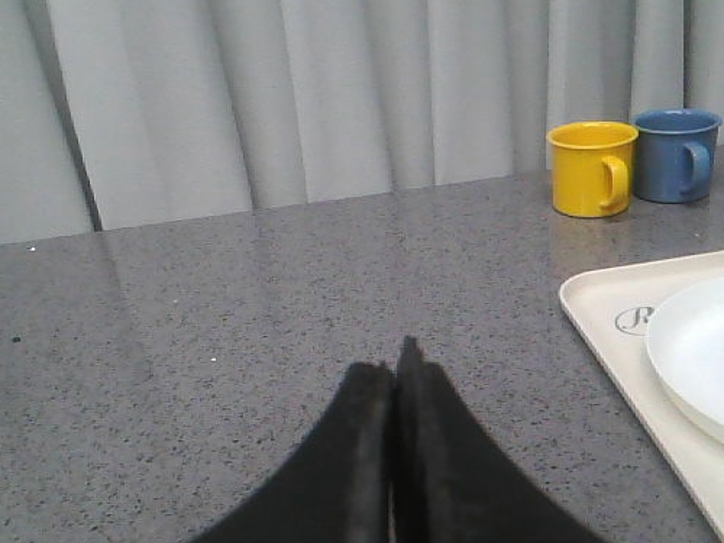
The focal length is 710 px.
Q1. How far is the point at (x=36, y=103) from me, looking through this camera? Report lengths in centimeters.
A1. 67.8

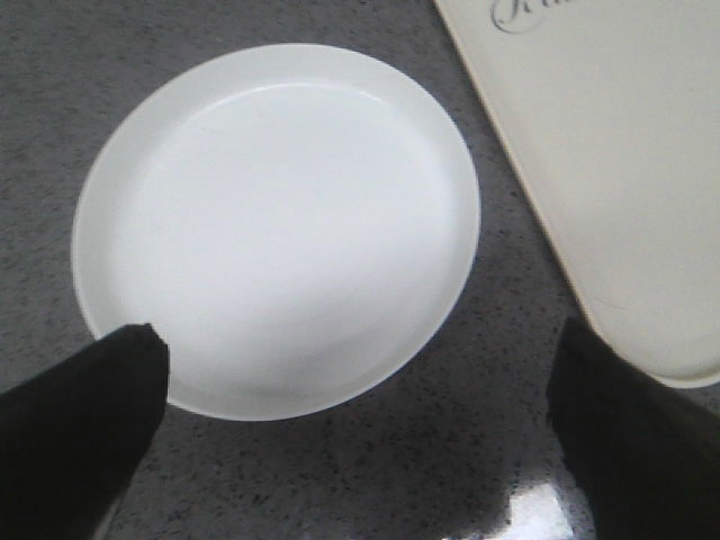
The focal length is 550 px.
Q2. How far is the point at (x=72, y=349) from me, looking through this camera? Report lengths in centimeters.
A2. 25.7

